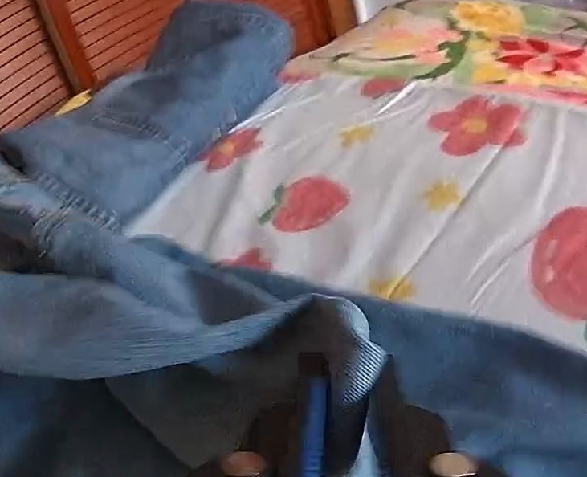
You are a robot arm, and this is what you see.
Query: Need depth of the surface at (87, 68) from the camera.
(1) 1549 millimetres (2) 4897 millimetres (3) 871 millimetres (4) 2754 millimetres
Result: 3
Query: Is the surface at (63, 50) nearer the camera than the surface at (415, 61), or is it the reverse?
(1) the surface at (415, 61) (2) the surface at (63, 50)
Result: 2
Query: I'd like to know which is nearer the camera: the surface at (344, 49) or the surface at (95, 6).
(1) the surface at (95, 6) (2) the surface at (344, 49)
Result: 1
